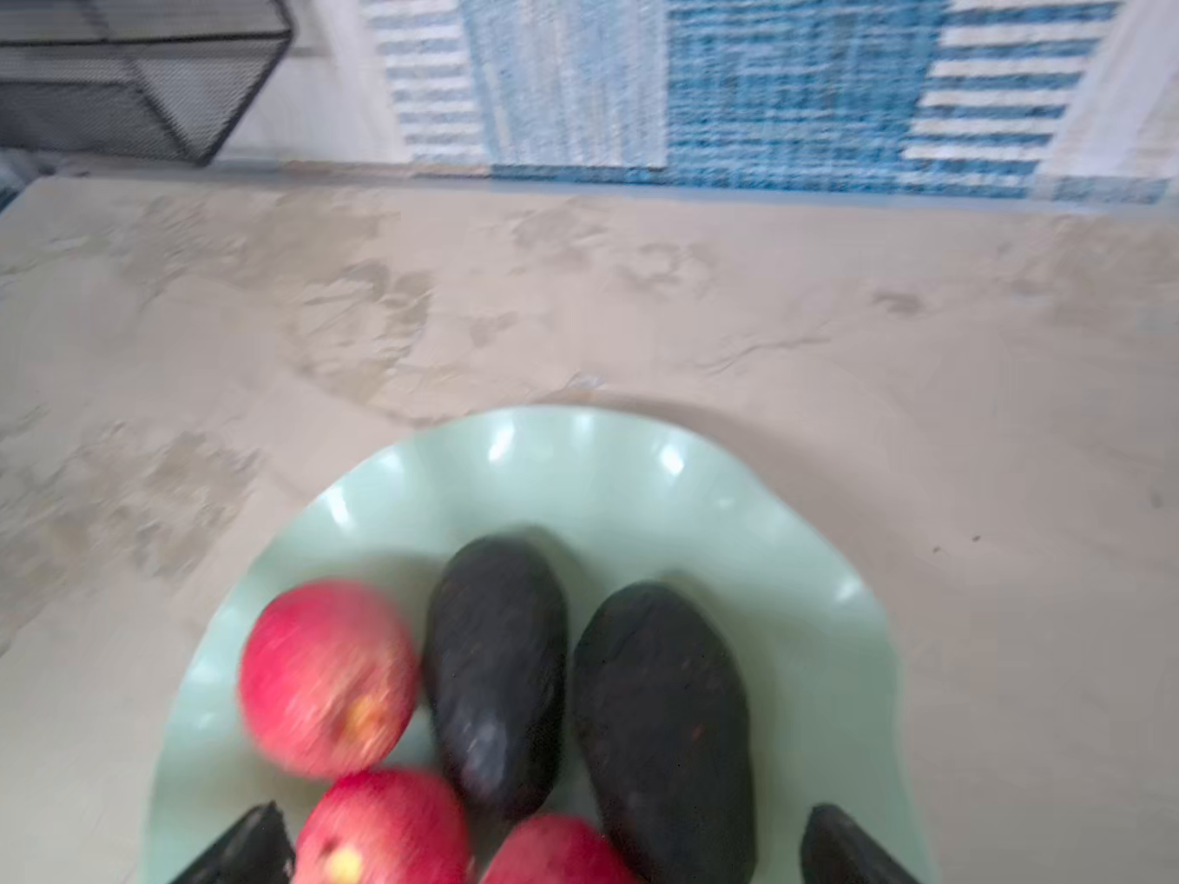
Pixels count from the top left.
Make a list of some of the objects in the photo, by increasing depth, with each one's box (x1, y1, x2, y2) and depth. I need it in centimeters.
red apple: [239, 580, 418, 779], 17.5 cm
dark avocado: [423, 537, 569, 821], 19.4 cm

